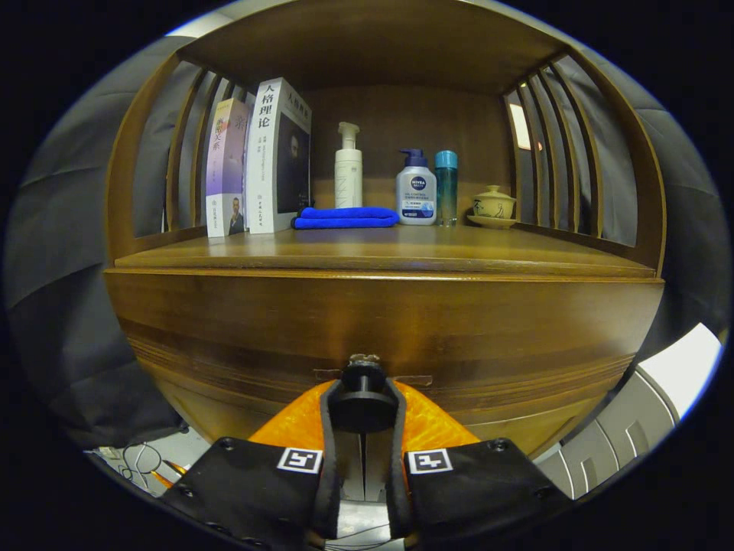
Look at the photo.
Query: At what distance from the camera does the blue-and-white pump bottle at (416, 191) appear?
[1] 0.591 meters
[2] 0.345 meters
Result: [2]
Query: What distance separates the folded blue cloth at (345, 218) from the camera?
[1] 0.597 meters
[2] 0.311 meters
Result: [2]
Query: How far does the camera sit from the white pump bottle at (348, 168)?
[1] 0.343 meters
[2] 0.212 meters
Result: [1]
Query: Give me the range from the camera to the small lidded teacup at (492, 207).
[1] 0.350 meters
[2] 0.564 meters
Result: [1]
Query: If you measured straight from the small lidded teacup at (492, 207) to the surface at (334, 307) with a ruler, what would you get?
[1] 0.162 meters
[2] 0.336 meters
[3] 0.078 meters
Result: [2]
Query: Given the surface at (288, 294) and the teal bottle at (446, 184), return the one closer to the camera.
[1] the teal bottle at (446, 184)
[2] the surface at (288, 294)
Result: [2]
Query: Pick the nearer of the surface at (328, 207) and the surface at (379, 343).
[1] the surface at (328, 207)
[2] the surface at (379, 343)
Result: [2]
